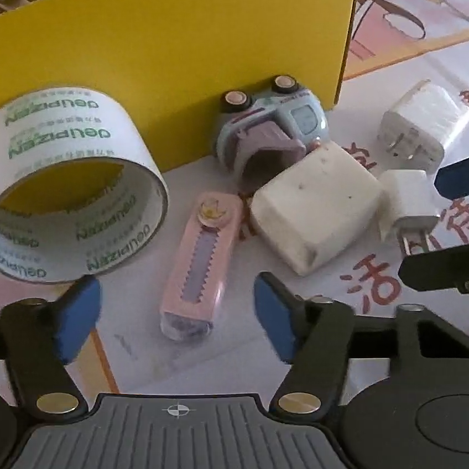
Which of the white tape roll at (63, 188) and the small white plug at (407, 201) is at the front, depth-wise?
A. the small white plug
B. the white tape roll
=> A
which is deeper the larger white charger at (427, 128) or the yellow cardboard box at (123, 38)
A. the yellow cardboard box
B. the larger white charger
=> B
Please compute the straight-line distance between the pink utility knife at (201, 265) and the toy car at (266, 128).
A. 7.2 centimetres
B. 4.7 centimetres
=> A
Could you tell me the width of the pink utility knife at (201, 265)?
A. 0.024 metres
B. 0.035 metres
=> A
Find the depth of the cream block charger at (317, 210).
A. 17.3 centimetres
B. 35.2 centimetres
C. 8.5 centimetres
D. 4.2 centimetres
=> A
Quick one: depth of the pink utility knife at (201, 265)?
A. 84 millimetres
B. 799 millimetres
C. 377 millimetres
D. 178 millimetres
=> D
